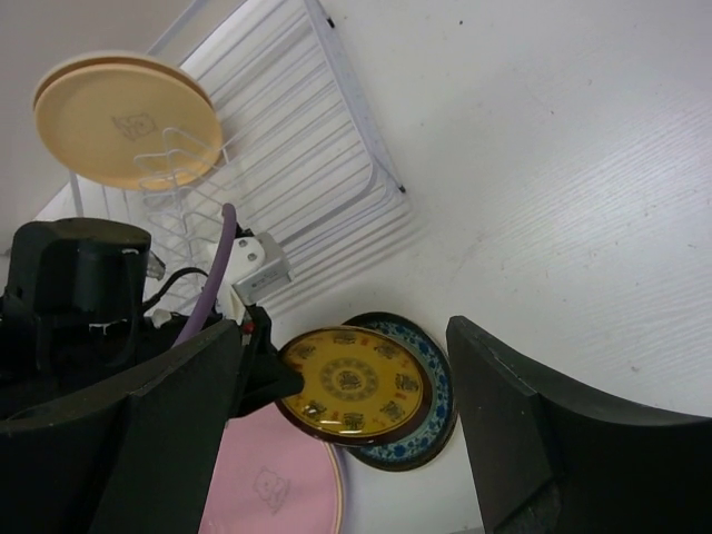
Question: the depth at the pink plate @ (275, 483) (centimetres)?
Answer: About 48.2cm

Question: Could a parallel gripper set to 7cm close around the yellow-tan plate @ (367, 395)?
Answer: No

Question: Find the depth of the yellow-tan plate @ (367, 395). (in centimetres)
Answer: About 41.2cm

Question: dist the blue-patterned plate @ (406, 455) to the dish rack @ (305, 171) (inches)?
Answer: About 13.0in

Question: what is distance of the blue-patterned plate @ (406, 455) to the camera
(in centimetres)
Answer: About 41.1cm

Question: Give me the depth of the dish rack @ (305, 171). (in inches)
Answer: About 20.6in

